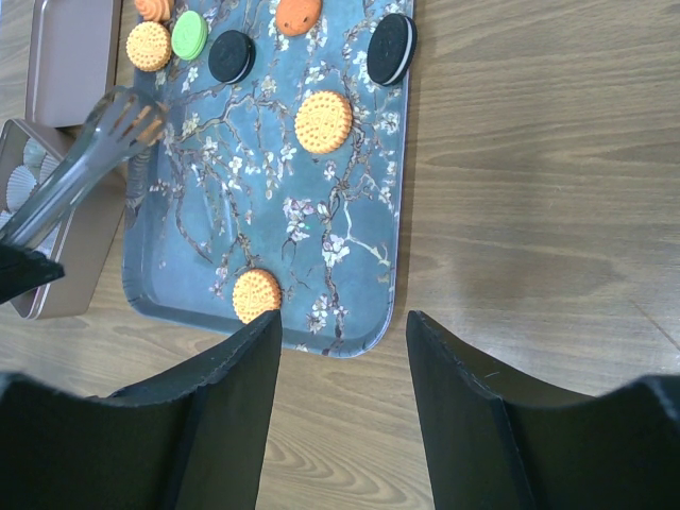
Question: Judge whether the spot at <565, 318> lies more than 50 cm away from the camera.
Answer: nope

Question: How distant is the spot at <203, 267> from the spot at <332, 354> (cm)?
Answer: My estimate is 16.5 cm.

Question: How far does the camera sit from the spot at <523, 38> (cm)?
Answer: It's roughly 26.5 cm from the lens.

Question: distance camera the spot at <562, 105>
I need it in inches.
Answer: Looks like 10.0 in.

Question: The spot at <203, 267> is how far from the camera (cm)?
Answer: Roughly 39.4 cm from the viewpoint.

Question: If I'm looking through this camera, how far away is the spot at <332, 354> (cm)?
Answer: 30.6 cm from the camera.

